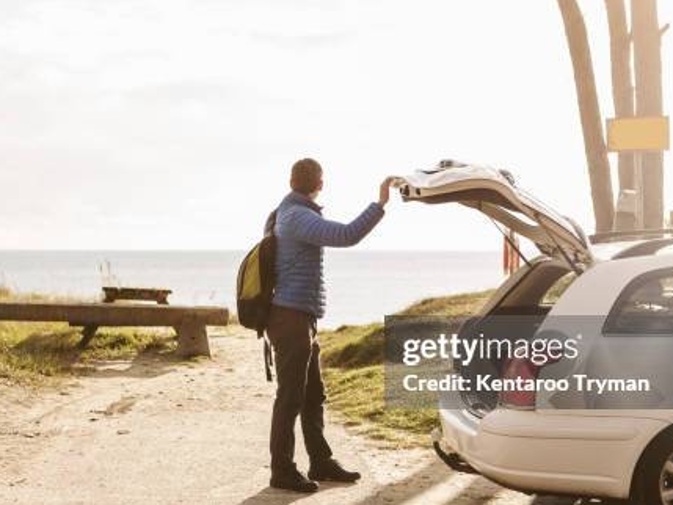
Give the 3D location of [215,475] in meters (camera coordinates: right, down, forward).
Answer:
(-0.88, 1.62, 8.73)

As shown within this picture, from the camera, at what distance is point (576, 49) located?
1550cm

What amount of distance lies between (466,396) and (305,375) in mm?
1393

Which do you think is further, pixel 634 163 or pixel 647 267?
pixel 634 163

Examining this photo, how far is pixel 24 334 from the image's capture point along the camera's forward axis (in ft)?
58.3

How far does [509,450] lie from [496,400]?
0.70 meters

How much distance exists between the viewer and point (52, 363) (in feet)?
51.0

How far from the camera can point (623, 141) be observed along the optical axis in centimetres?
1264

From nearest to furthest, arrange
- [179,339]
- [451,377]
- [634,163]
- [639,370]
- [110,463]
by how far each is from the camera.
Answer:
[639,370]
[451,377]
[110,463]
[634,163]
[179,339]

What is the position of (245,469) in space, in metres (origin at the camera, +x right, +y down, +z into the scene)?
(-0.68, 1.62, 9.00)

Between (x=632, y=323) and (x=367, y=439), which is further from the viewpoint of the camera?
(x=367, y=439)

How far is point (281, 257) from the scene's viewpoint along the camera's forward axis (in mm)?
8289

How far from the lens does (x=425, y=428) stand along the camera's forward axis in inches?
424

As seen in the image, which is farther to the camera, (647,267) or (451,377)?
(451,377)

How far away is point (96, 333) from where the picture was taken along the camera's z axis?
18.5 metres

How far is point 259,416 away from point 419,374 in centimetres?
262

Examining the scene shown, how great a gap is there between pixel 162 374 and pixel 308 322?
7.84 meters

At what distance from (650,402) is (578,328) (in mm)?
531

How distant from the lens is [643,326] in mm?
6441

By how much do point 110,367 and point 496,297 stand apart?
9.57 meters

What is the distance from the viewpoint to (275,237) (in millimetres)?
8319

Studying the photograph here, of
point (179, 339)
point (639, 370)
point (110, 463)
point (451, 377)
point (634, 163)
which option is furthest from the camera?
point (179, 339)

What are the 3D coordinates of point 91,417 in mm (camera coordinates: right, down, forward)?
(-2397, 1622, 11754)
